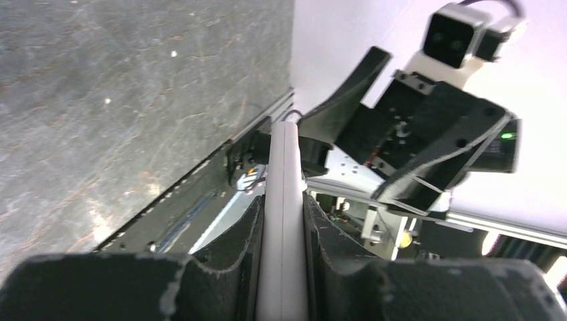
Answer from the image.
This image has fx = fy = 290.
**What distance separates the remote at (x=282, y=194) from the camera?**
4.7 inches

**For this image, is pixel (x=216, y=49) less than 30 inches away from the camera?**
yes

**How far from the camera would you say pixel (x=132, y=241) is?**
11.9 inches

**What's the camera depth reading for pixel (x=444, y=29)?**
9.6 inches

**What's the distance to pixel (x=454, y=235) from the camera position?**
38.8 inches

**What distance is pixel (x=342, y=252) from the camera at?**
3.0 inches

